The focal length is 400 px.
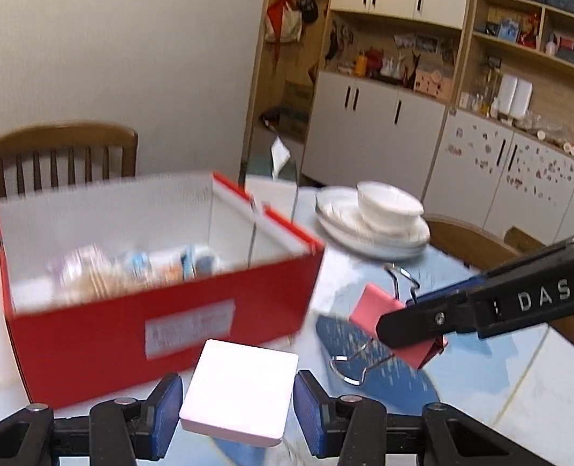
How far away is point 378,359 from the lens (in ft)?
1.35

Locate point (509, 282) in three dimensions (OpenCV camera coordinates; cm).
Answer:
(8.1, 1.5, 12.9)

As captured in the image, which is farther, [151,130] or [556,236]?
[556,236]

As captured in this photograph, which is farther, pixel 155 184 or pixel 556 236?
pixel 556 236

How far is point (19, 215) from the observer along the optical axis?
0.36 meters

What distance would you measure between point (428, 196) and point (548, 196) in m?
0.74

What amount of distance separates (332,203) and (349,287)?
0.652ft

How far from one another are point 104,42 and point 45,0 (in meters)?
0.24

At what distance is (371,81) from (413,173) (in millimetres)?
671

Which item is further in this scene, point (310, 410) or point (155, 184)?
point (155, 184)

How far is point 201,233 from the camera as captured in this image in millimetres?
538

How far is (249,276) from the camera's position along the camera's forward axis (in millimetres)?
324

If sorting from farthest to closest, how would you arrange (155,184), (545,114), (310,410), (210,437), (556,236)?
(545,114)
(556,236)
(155,184)
(210,437)
(310,410)

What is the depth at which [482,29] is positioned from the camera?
195.3 centimetres

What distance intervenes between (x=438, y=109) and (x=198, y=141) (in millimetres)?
1449

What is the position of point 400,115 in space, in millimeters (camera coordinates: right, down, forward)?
(699, -724, 2322)

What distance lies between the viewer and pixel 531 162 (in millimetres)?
1787

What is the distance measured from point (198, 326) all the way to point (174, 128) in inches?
44.77

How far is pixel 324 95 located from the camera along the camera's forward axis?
2710 millimetres

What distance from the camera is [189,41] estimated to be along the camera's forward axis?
1.21 metres

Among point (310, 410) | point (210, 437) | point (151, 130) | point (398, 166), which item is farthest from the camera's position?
point (398, 166)

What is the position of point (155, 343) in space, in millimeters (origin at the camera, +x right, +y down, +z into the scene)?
(-103, 86, 294)

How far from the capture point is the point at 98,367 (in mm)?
268
